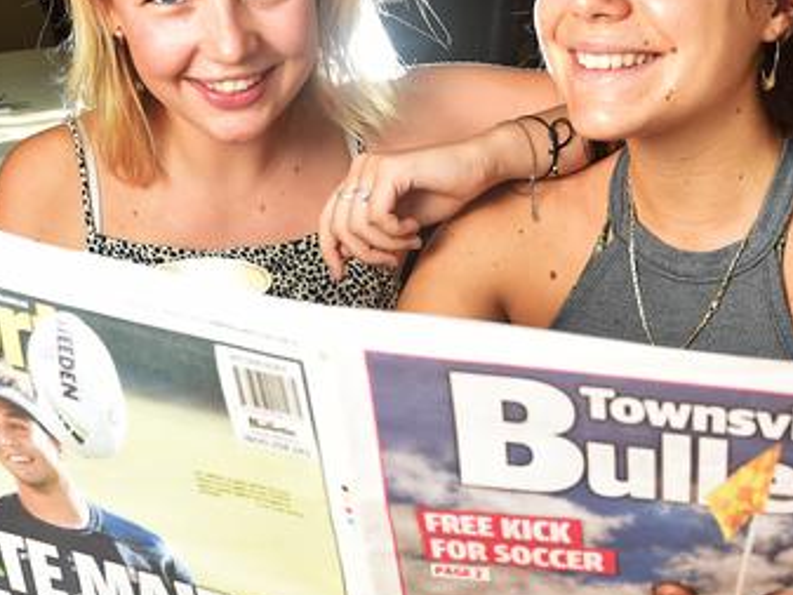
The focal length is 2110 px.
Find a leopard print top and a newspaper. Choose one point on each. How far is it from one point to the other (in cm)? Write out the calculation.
Leopard print top: pixel (274, 259), depth ≈ 135.6 cm
Newspaper: pixel (485, 516), depth ≈ 87.3 cm
Offset in the image plane ≈ 18.3 cm
Depth offset = 135.6 - 87.3 = 48.3 cm
Total distance = √(offset in the image plane² + depth offset²) = √(18.3² + 48.3²) = 51.7 cm
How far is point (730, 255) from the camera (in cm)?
115.5
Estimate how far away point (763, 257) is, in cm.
114.7
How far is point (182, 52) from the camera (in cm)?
123.4
